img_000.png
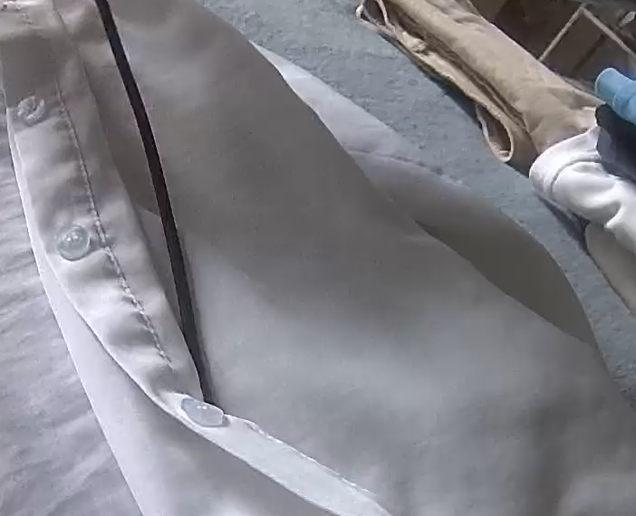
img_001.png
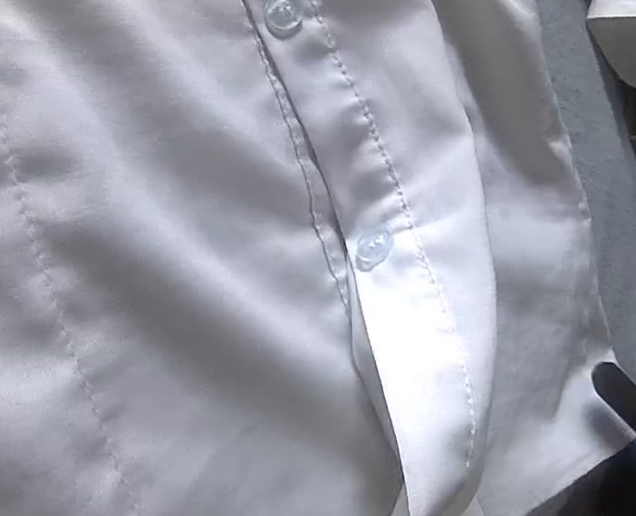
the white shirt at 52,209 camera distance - 12 cm
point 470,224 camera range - 23 cm
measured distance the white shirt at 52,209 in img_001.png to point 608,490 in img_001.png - 29 cm
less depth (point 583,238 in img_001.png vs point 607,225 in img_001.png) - point 583,238 in img_001.png
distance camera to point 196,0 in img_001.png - 16 cm
